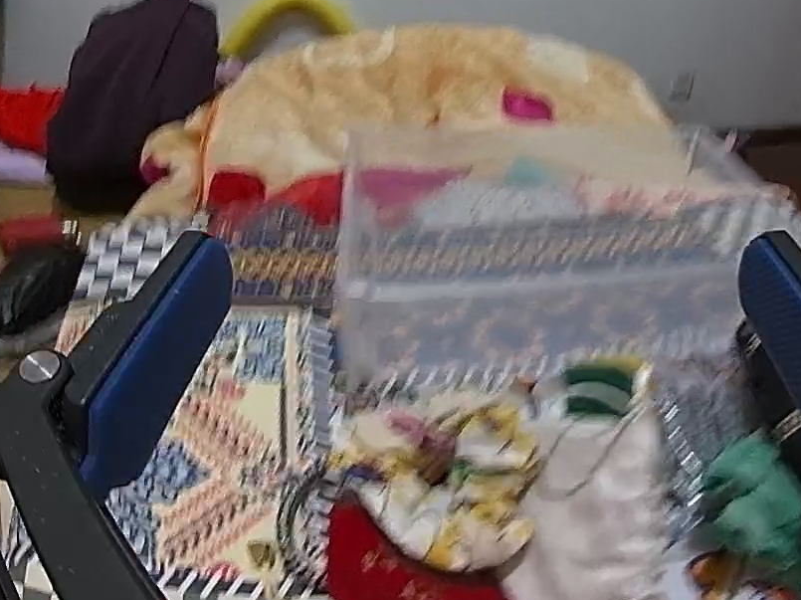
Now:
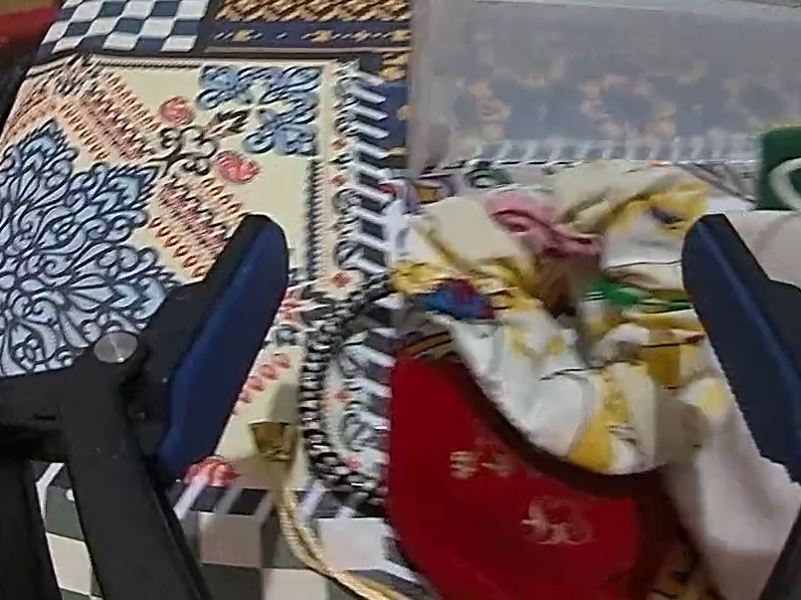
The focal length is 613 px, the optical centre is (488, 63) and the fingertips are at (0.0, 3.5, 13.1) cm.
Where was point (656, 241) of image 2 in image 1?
[483, 440]
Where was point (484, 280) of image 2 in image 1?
[382, 461]
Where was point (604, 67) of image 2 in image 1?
[497, 304]
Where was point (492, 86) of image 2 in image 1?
[408, 327]
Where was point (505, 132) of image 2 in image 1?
[416, 361]
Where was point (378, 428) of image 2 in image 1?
[323, 545]
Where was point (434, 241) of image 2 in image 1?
[354, 438]
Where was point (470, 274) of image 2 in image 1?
[374, 458]
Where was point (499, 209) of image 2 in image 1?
[394, 419]
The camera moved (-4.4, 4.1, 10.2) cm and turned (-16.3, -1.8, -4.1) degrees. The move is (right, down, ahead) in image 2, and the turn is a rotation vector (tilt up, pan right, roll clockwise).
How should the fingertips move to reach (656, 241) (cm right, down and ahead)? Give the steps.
Match in image 1: (483, 440)
Lens distortion: too large to triangulate
Depth ~ 14.5 cm
Right of the camera ~ 4.2 cm
Down from the camera ~ 4.5 cm
From the fingertips = (right, down, depth) - fingertips = (4.2, 4.5, 14.5) - (0.0, 3.5, 13.1) = (4.2, 1.0, 1.4) cm
Between the fingers? maybe
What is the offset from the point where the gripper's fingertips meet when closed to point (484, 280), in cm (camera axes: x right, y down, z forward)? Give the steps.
Match in image 1: (382, 461)
Lens distortion: too large to triangulate
Depth ~ 14.3 cm
Right of the camera ~ -0.1 cm
Down from the camera ~ 5.3 cm
From the fingertips = (right, down, depth) - fingertips = (-0.1, 5.3, 14.3) - (0.0, 3.5, 13.1) = (-0.1, 1.8, 1.2) cm
Between the fingers? no
